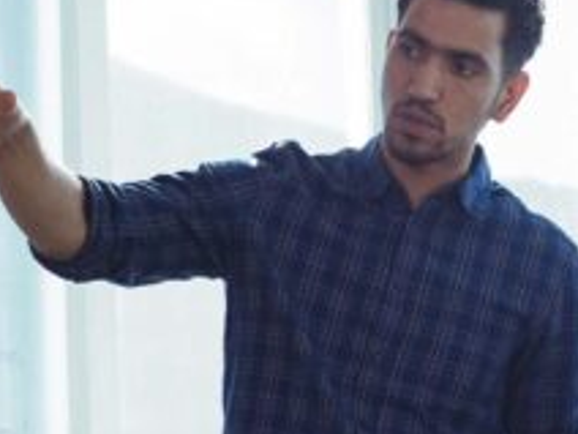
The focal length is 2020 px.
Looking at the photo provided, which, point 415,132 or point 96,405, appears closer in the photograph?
point 415,132

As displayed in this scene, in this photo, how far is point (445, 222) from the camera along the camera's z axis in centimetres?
249

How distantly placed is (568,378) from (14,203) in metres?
0.74

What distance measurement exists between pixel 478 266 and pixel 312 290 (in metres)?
0.22

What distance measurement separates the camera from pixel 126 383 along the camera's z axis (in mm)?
3293

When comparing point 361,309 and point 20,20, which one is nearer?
point 361,309

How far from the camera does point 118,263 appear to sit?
2.35 metres

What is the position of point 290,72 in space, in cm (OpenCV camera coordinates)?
(0, -24, 343)

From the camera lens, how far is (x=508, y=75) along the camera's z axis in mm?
2574

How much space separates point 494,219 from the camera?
8.28ft

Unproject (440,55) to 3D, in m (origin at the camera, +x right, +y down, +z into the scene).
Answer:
(0.19, -0.20, 2.49)

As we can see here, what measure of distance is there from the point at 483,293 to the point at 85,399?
854mm

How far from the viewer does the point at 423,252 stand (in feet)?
8.09

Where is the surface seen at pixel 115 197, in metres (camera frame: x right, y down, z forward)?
(-0.20, -0.02, 2.34)

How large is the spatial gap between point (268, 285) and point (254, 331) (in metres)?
0.06

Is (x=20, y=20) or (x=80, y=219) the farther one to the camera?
(x=20, y=20)

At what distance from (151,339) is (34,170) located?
1154 millimetres

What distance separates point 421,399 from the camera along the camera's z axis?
241cm

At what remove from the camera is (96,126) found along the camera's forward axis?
3.23m

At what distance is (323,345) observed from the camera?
2407 mm

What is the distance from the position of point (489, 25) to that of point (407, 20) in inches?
4.1
